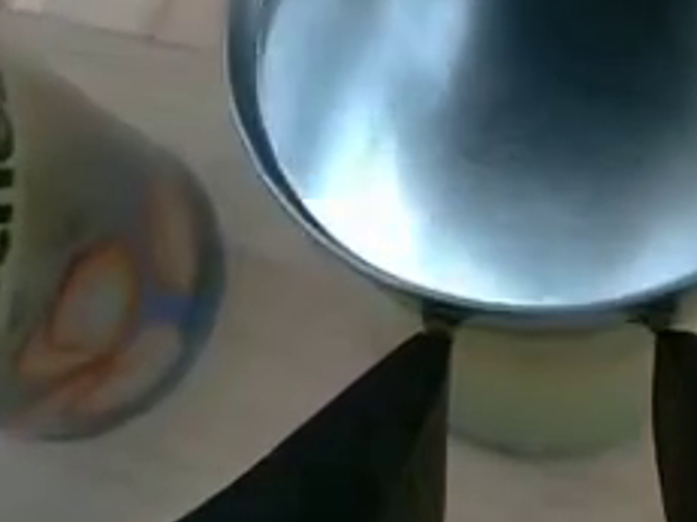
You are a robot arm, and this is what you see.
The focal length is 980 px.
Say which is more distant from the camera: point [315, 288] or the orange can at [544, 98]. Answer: That would be point [315, 288].
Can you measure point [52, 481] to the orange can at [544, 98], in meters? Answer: I get 0.147 m.
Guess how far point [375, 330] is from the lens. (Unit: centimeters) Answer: About 20.2 cm.
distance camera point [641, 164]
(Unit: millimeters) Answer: Roughly 102 mm from the viewpoint.
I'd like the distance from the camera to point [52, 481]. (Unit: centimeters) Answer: The camera is 21.1 cm from point [52, 481].
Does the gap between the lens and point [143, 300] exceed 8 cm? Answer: Yes.
